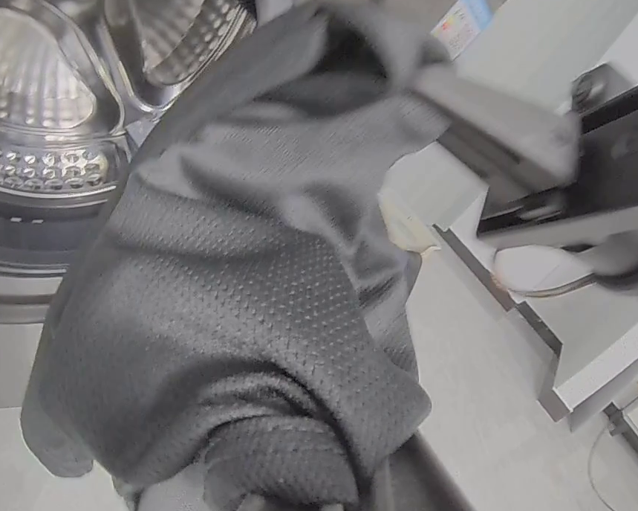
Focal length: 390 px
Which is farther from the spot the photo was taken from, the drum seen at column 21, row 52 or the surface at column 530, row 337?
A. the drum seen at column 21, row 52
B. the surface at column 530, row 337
B
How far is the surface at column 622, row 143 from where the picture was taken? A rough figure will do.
0.1 m.
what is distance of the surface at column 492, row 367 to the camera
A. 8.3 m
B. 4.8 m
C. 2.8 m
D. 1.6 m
D
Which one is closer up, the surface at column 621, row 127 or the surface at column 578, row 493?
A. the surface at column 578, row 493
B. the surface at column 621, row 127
B
